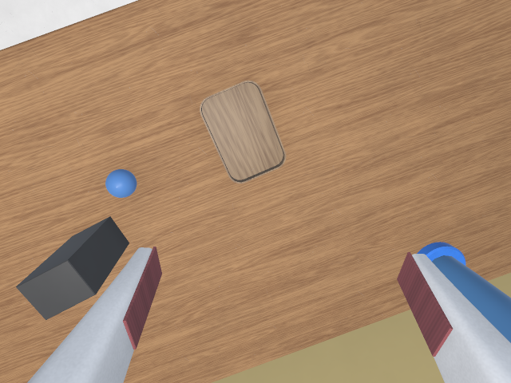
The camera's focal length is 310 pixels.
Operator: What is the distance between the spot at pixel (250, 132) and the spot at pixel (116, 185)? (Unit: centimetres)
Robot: about 19.6 cm
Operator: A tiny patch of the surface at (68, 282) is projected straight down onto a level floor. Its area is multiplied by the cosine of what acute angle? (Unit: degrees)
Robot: about 0°
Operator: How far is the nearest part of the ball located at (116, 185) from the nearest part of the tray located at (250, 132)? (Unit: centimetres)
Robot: about 11.9 cm
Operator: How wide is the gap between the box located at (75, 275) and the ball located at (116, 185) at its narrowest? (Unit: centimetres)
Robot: about 4.1 cm
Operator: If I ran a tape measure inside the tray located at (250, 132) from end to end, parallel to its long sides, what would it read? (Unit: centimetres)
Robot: about 12.5 cm
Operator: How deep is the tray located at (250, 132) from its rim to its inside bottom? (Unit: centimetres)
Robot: about 1.4 cm
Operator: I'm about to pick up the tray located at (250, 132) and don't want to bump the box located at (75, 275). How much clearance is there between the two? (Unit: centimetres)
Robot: about 18.4 cm
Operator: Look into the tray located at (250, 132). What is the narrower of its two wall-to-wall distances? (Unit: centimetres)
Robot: about 8.5 cm
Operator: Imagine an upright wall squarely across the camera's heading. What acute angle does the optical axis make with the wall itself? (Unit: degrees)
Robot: about 17°
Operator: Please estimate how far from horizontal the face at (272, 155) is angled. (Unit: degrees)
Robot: about 0°
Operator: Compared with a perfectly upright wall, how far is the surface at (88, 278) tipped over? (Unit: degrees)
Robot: about 1°
